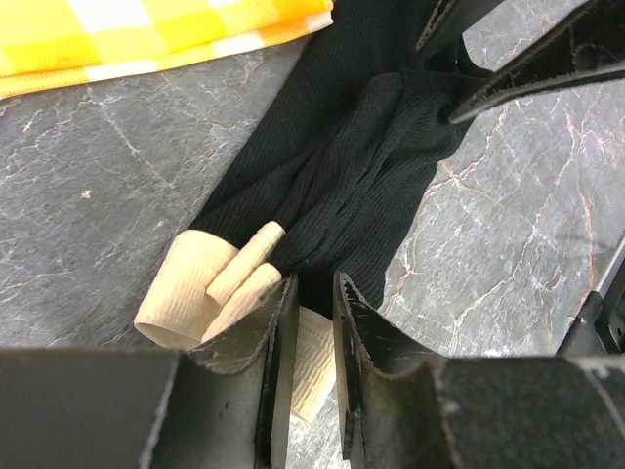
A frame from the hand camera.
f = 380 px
Input: Along the line the hand is pointing, how far ahead of the fingertips does the black ribbed cloth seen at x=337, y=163 lie?
Output: 45 mm
Input: Is the black ribbed cloth within 48 mm of the gripper's line of approach? Write 1 for yes and 0 for no.
Output: 1
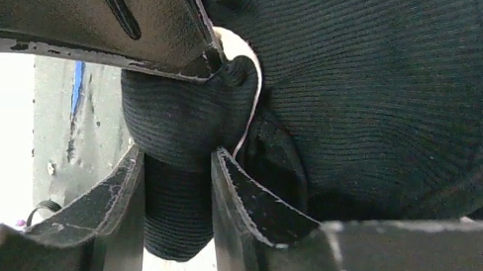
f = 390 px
Input: Is the black cloth seen at x=379, y=49 within 30 mm of the gripper's line of approach? Write 1 for yes and 0 for no.
Output: 0
